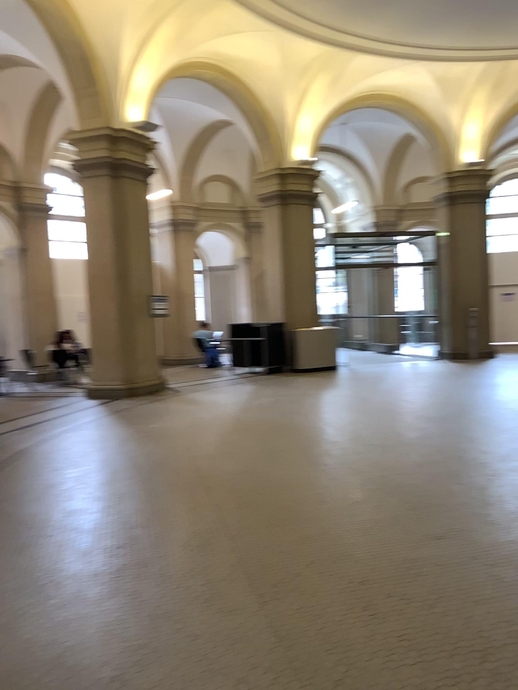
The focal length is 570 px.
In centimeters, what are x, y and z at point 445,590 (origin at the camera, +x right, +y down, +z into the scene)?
(91, 122, 283)

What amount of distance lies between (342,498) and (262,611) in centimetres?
164

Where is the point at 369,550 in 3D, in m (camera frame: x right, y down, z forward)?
(0.63, 1.19, 3.31)

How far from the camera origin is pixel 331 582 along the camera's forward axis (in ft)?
9.65

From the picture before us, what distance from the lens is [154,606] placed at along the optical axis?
2.79 metres

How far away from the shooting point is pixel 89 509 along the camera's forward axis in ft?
13.8

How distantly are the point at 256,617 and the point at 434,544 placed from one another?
49.5 inches

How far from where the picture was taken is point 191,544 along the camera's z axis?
3.51 m

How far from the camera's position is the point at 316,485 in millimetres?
4543

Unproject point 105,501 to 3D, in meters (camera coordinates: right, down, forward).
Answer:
(-1.18, 1.20, 4.36)

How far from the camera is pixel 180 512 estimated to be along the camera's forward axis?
13.4 ft

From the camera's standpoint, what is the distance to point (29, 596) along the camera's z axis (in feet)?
9.68

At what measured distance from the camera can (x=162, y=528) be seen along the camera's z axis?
12.4 feet

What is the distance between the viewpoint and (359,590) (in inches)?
112
